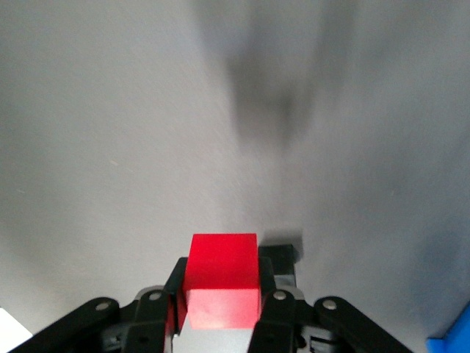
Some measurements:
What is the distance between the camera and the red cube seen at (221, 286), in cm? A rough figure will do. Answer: 13 cm
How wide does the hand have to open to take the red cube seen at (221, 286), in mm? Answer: 34 mm
